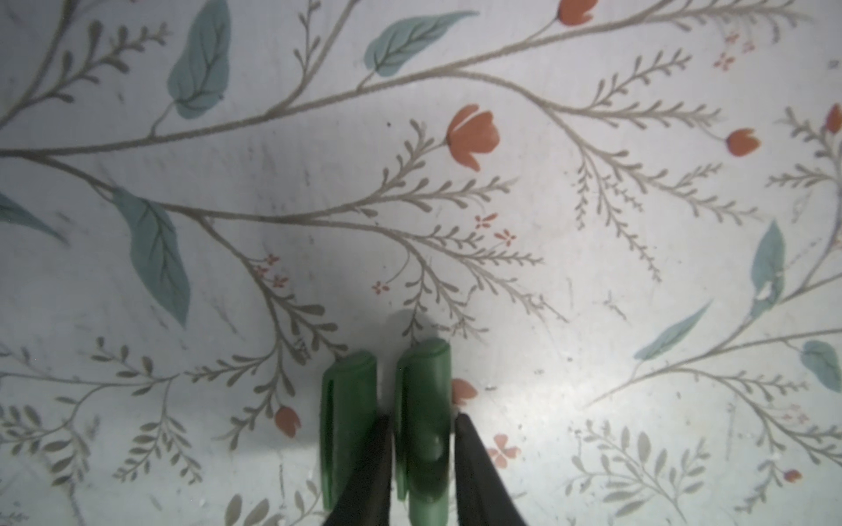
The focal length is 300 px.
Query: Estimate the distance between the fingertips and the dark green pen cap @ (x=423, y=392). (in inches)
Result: I estimate 0.7 in.
